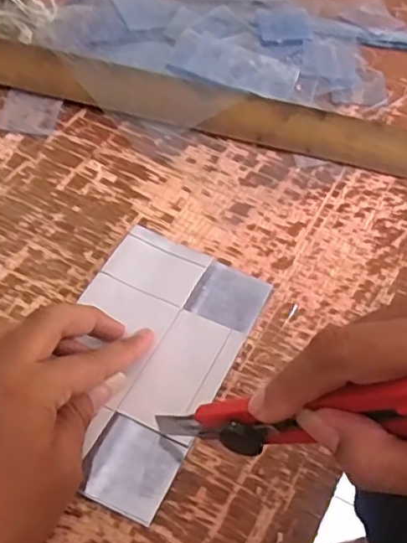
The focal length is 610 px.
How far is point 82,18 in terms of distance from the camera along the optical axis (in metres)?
0.560

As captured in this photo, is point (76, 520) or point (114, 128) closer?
point (76, 520)

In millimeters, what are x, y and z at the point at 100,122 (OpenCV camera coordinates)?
(-81, -117, 497)

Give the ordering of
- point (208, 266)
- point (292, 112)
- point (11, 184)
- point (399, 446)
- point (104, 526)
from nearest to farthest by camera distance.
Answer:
point (399, 446) < point (104, 526) < point (208, 266) < point (11, 184) < point (292, 112)

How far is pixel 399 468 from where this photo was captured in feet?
0.714

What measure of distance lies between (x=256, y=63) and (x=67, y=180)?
20.2 cm

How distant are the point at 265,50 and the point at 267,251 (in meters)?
0.222

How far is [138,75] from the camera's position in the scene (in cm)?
52.0

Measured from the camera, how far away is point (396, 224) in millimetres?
441

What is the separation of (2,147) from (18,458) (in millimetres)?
288

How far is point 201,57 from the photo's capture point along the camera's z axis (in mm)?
531

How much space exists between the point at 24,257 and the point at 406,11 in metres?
0.455

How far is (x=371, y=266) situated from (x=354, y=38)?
10.11 inches

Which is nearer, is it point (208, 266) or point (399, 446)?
point (399, 446)

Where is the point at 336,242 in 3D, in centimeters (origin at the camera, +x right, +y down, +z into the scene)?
(9.4, -2.0, 42.8)

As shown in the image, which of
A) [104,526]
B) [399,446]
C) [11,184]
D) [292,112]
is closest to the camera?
[399,446]

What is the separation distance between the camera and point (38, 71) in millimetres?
516

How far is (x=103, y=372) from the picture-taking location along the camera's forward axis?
316mm

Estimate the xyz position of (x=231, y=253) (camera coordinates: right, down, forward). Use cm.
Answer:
(1.9, -1.2, 41.8)

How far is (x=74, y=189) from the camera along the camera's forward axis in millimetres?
451

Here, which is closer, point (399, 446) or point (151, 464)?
point (399, 446)

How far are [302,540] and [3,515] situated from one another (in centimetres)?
15.0

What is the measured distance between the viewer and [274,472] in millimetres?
324
